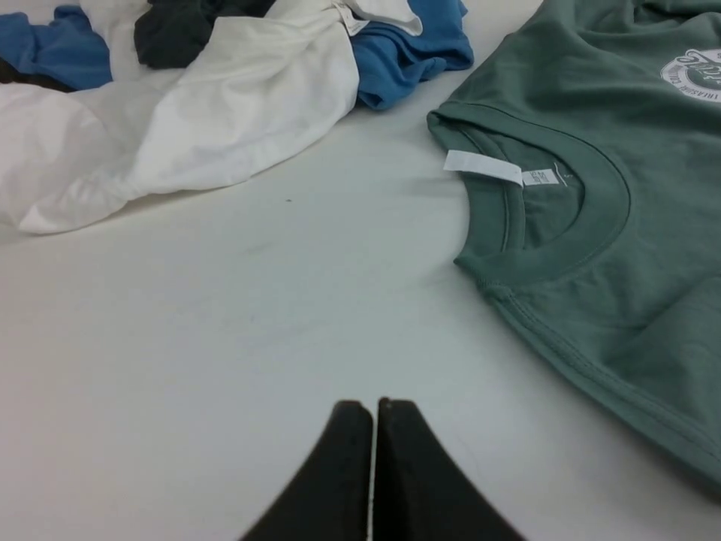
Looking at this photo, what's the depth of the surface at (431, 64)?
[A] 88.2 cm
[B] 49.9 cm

[B] 49.9 cm

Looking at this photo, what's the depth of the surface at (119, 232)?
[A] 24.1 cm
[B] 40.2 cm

[B] 40.2 cm

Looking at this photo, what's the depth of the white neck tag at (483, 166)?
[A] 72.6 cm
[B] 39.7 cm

[B] 39.7 cm

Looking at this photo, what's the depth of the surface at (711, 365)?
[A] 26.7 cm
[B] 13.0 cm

[A] 26.7 cm

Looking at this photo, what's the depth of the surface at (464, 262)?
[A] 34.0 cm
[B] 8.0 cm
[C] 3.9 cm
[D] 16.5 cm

[A] 34.0 cm

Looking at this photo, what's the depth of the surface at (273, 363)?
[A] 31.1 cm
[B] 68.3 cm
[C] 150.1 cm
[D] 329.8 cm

[A] 31.1 cm

